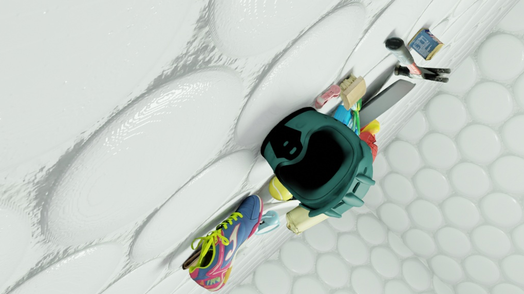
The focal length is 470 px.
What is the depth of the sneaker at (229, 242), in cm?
102.8
